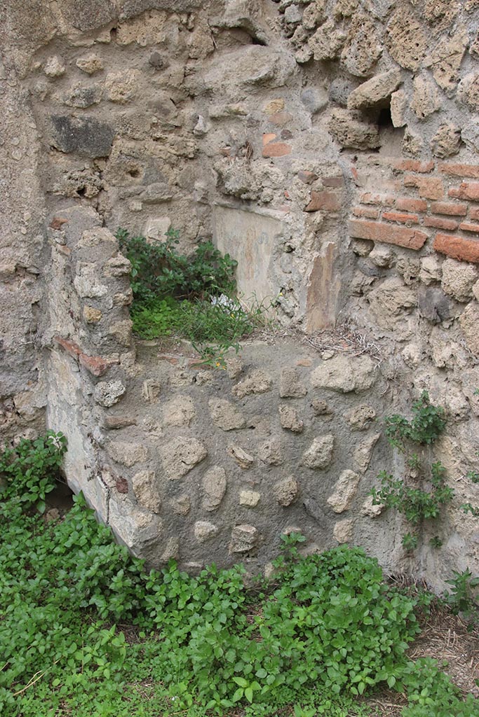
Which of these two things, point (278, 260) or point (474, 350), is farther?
point (278, 260)

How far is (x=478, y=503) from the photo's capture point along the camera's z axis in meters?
2.79

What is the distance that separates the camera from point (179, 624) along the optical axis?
8.71 ft

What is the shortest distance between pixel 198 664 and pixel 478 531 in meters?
1.36

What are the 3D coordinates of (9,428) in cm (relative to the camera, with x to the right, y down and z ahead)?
(-131, 40, 355)

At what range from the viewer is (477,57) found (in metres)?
2.51

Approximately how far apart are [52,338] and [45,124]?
1.15m

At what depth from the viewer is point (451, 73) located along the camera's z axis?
8.58 ft

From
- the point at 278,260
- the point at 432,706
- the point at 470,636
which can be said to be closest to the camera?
the point at 432,706

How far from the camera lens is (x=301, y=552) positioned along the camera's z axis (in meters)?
3.01

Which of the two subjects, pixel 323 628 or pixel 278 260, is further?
pixel 278 260

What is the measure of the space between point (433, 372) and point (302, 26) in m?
2.00

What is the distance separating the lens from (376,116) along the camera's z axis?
3146mm

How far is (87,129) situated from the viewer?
3428mm

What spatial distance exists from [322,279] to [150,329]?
0.97 m

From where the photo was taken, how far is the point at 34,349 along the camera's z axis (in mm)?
3533

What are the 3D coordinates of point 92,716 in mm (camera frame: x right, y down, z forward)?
(-552, 1344, 2328)

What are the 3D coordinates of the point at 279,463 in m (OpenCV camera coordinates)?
(0.19, 0.51, 2.99)

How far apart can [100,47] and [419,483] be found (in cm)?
287

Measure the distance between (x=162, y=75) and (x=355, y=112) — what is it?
119 centimetres

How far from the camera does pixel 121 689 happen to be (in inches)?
96.2

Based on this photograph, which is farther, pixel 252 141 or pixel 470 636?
pixel 252 141

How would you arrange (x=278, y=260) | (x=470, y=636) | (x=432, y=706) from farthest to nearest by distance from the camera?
(x=278, y=260)
(x=470, y=636)
(x=432, y=706)
